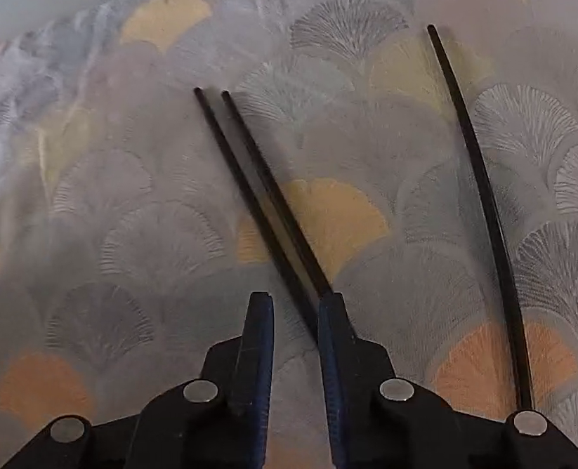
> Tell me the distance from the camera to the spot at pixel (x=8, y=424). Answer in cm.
Depth: 16.8 cm.
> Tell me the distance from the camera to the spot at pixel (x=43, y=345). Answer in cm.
Depth: 17.8 cm.
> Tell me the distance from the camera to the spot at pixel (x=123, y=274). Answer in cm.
Depth: 18.0 cm.
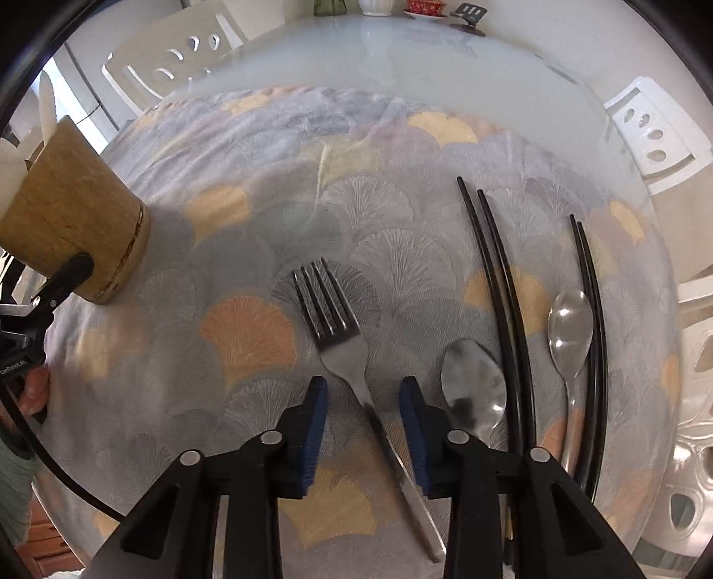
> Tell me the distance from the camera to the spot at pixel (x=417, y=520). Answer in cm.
Depth: 10.4 cm.
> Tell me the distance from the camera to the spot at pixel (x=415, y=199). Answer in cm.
Depth: 15.4 cm.
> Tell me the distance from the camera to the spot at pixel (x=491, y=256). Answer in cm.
Depth: 14.2 cm.
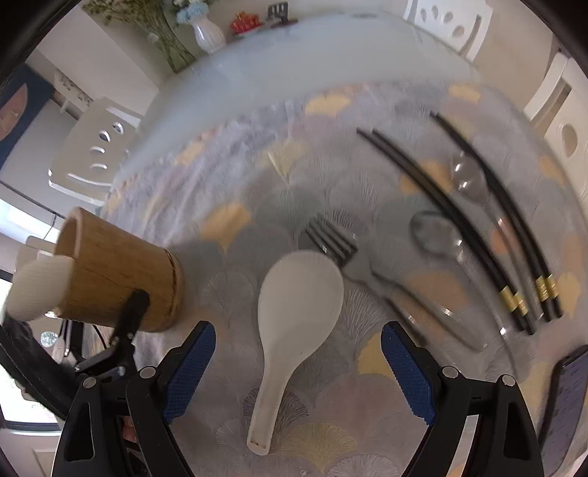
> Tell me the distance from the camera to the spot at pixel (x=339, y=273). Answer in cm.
Depth: 16.5 cm.
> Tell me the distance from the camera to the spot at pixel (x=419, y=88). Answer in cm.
Depth: 21.5 cm.
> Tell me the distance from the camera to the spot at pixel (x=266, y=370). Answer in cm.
Depth: 15.5 cm.
